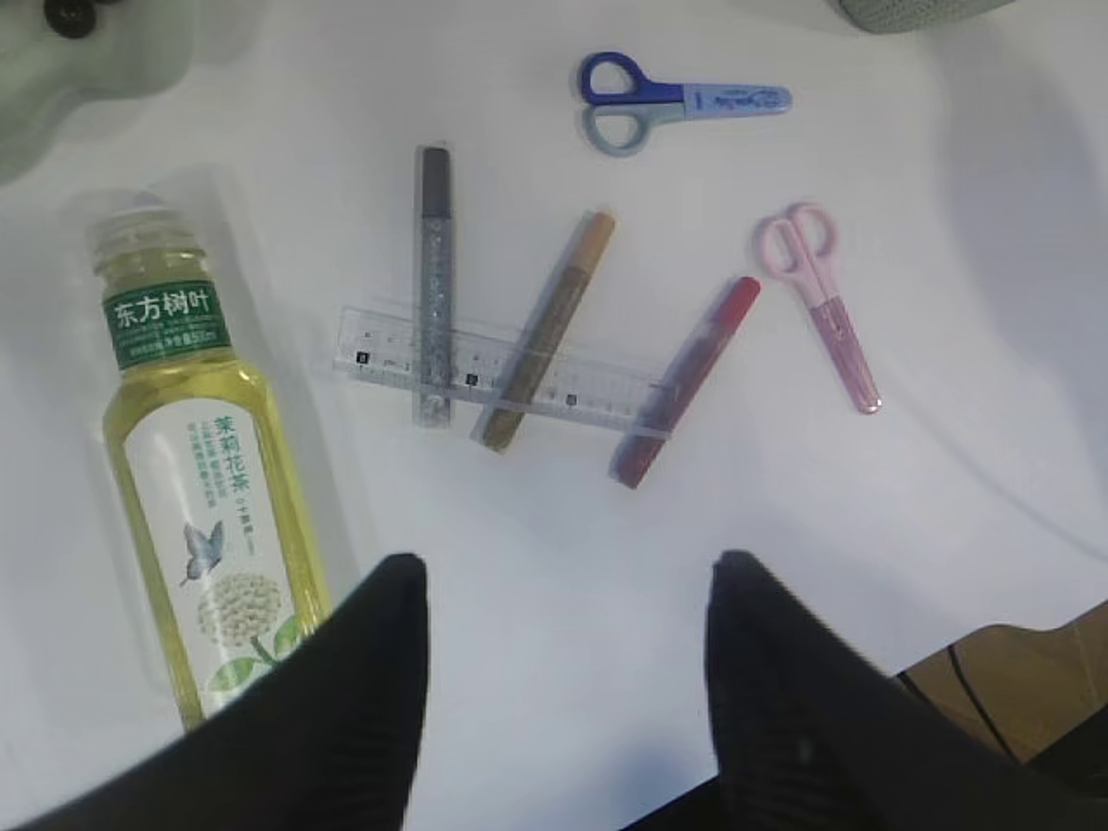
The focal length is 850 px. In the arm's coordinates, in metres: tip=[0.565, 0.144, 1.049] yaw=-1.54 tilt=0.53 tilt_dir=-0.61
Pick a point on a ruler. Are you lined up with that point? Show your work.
Ruler: pixel (582, 390)
Going straight down, the gripper lands at: (355, 486)
Offset right in the picture ≈ 0.108 m
Offset up in the picture ≈ 0.046 m
Picture right, in the arm's axes = (cos(yaw), sin(yaw)) = (cos(-1.54), sin(-1.54)) = (0.031, -1.000)
Picture up, in the arm's axes = (-sin(yaw), cos(yaw)) = (1.000, 0.031)
Move = offset right × picture right + offset up × picture up = 0.108 × (0.031, -1.000) + 0.046 × (1.000, 0.031) = (0.049, -0.107) m
New position = tip + move = (0.565, 0.144) + (0.049, -0.107) = (0.614, 0.037) m
Distance to move = √(0.049² + (-0.107)²) = 0.118 m
Lined up (within 0.02 m)? 0.118 ≥ 0.02, so no
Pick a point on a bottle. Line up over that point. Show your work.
Bottle: pixel (217, 515)
Going straight down, the gripper lands at: (355, 486)
Offset right in the picture ≈ -0.055 m
Offset up in the picture ≈ -0.006 m
Picture right, in the arm's axes = (cos(yaw), sin(yaw)) = (cos(-1.54), sin(-1.54)) = (0.031, -1.000)
Picture up, in the arm's axes = (-sin(yaw), cos(yaw)) = (1.000, 0.031)
Move = offset right × picture right + offset up × picture up = -0.055 × (0.031, -1.000) + (-0.006) × (1.000, 0.031) = (-0.008, 0.055) m
New position = tip + move = (0.565, 0.144) + (-0.008, 0.055) = (0.557, 0.199) m
Distance to move = √((-0.008)² + 0.055²) = 0.056 m
Already lined up (within 0.02 m)? 0.056 ≥ 0.02, so no
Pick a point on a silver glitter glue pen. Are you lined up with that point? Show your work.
Silver glitter glue pen: pixel (437, 269)
Going straight down, the gripper lands at: (355, 486)
Offset right in the picture ≈ 0.034 m
Offset up in the picture ≈ 0.101 m
Picture right, in the arm's axes = (cos(yaw), sin(yaw)) = (cos(-1.54), sin(-1.54)) = (0.031, -1.000)
Picture up, in the arm's axes = (-sin(yaw), cos(yaw)) = (1.000, 0.031)
Move = offset right × picture right + offset up × picture up = 0.034 × (0.031, -1.000) + 0.101 × (1.000, 0.031) = (0.102, -0.031) m
New position = tip + move = (0.565, 0.144) + (0.102, -0.031) = (0.667, 0.113) m
Distance to move = √(0.102² + (-0.031)²) = 0.107 m
Lined up (within 0.02 m)? 0.107 ≥ 0.02, so no
